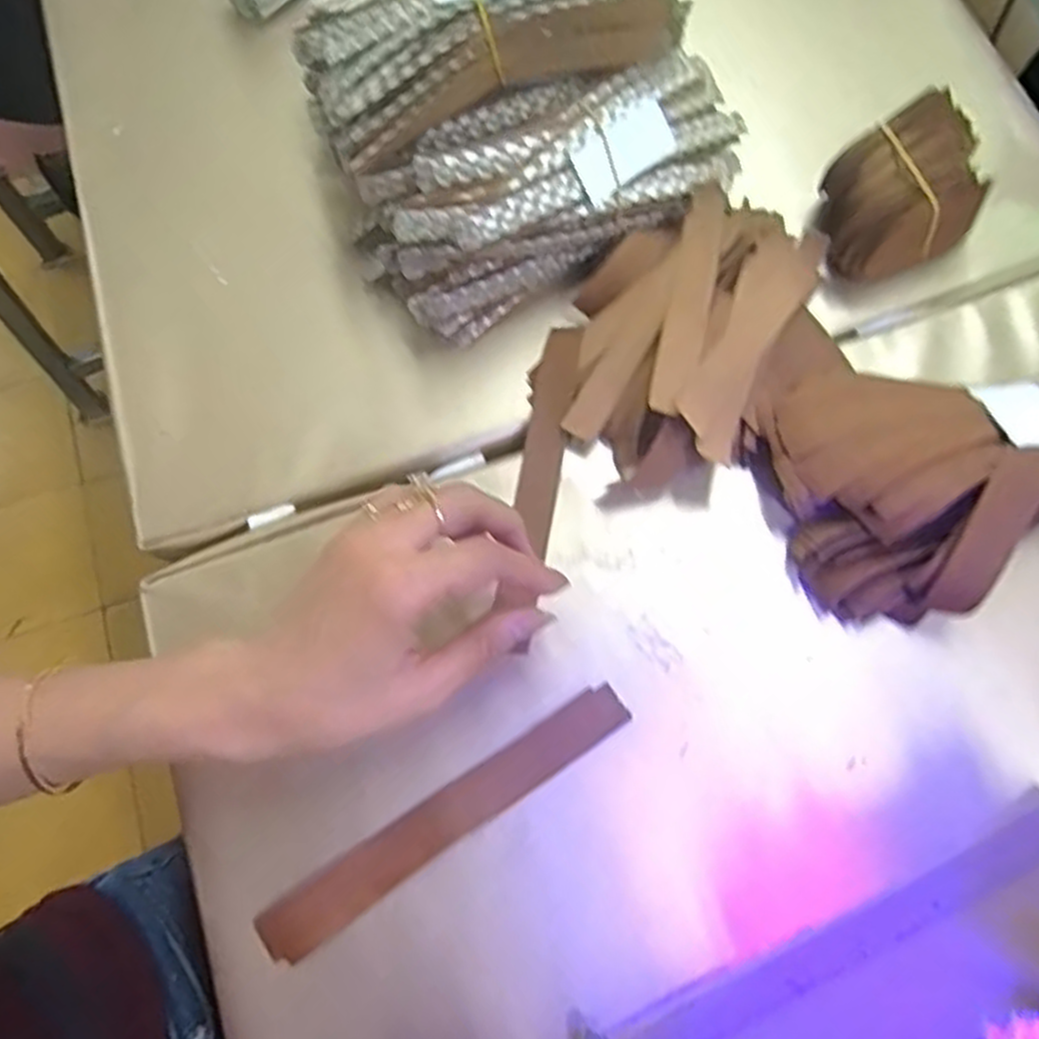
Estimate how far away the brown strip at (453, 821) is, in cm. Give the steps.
Opposite edges: (265, 948), (616, 695)
Physical size: about 18.2 cm
Size in the image = sqrt((616 - 265)^2 + (948 - 695)^2) = 433 px
Focal length: about 790 px
Depth = focal length * physical size / size in the image = 790 * 18.2 / 433 = 33.2 cm
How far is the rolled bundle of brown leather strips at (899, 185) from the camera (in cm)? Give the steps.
Opposite edges: (825, 253), (976, 146)
Physical size: about 9.2 cm
Size in the image = sqrt((976 - 825)^2 + (253 - 146)^2) = 185 px
Depth = focal length * physical size / size in the image = 790 * 9.2 / 185 = 39.3 cm
